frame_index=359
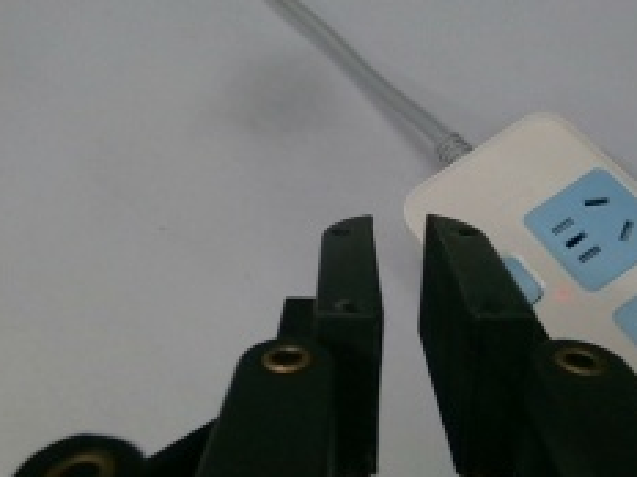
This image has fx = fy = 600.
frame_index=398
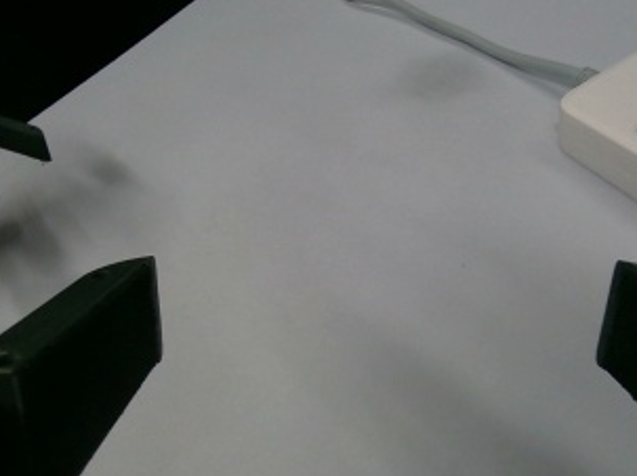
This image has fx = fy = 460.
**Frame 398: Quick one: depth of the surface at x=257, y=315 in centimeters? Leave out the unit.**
24.5

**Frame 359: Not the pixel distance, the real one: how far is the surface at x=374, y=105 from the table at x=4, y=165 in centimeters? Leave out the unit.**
20.0

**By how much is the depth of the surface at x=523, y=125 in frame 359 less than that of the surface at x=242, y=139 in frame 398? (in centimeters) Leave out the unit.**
13.5

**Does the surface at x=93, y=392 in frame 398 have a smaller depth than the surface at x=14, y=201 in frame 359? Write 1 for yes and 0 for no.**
1

